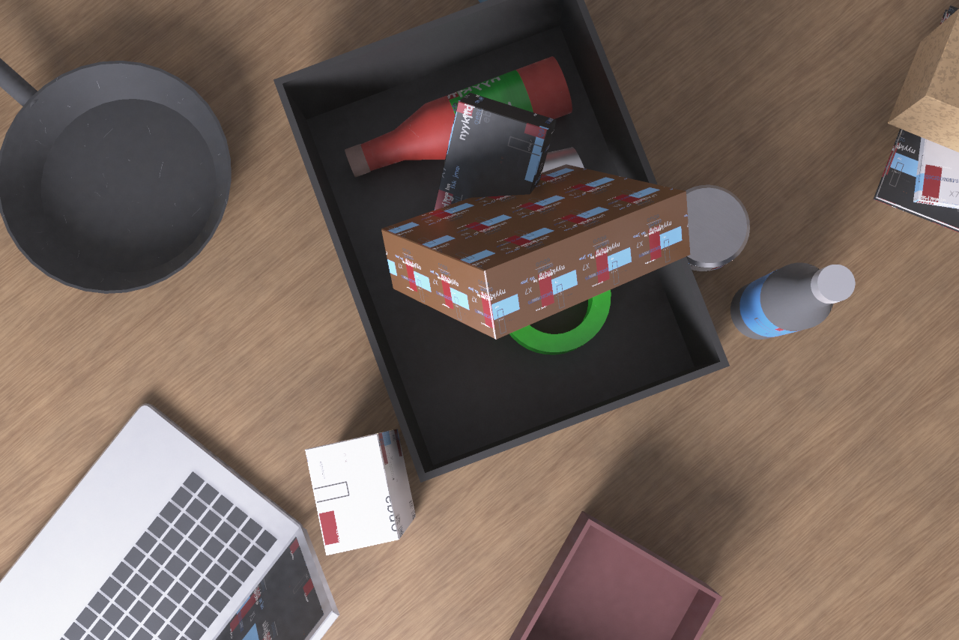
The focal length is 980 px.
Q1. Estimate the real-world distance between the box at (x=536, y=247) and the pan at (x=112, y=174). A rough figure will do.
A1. 52 centimeters

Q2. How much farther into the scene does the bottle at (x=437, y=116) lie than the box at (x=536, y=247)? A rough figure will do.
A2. 21 centimeters

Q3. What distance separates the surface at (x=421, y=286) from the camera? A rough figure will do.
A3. 84 centimeters

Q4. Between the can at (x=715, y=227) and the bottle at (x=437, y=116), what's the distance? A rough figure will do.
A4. 30 centimeters

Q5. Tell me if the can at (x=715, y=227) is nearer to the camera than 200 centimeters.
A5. Yes

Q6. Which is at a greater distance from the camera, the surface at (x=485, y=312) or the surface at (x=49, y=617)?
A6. The surface at (x=49, y=617)

